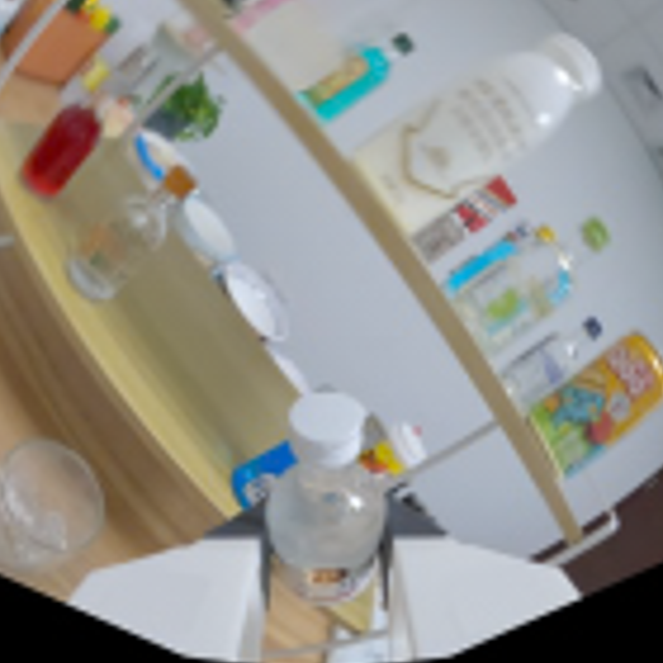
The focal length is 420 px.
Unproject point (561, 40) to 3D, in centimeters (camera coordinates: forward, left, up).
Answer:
(15.1, -12.5, 15.0)

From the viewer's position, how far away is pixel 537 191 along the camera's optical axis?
1.79 meters

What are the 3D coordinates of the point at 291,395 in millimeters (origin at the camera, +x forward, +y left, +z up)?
(389, 38, -61)

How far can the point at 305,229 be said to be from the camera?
1984 mm

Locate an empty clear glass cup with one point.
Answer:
[30, 499]

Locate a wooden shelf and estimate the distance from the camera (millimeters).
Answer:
(395, 243), 168 millimeters

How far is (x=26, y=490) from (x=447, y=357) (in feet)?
6.71

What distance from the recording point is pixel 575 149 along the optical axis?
5.552 feet

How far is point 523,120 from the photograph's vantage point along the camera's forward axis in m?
0.16

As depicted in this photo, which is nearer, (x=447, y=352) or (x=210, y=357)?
(x=210, y=357)

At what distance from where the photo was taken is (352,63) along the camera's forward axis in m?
0.25

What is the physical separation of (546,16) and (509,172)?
1000 mm

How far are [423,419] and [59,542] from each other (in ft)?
7.00

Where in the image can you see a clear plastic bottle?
(329, 509)

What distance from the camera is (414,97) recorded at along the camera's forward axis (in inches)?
68.34

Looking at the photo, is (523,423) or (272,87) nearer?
(272,87)

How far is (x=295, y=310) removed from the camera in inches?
82.99

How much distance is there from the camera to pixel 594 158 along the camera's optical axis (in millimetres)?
1690

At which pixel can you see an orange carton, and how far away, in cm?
(608, 395), 19.6 cm

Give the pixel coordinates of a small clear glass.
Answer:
[97,262]

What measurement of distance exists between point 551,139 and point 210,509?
216.5 cm

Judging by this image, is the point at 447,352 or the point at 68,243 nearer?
the point at 68,243
